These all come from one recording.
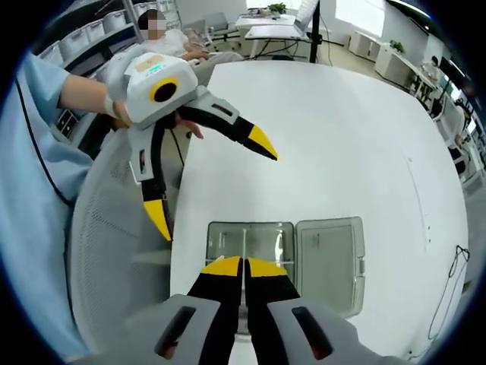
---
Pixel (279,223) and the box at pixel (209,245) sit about 10 centimetres from each other.
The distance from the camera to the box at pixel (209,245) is 20 centimetres.
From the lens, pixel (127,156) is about 22 centimetres away.
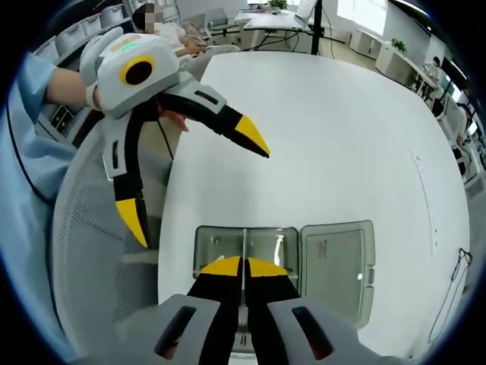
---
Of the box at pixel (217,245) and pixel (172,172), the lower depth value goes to the box at pixel (217,245).
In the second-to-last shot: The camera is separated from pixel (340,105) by 35 centimetres.
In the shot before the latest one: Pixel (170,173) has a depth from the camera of 30 centimetres.
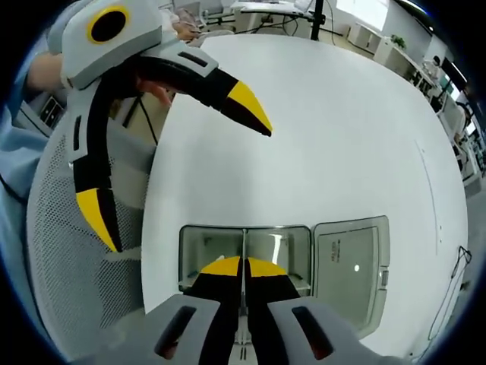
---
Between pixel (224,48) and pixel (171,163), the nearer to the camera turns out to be pixel (171,163).
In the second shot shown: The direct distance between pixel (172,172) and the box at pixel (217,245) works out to 15 centimetres.
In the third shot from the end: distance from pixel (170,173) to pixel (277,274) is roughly 28 centimetres
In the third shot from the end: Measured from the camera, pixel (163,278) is 28 centimetres away.
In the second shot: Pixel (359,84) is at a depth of 34 centimetres.
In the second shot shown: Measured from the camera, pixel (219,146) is 27 centimetres away.
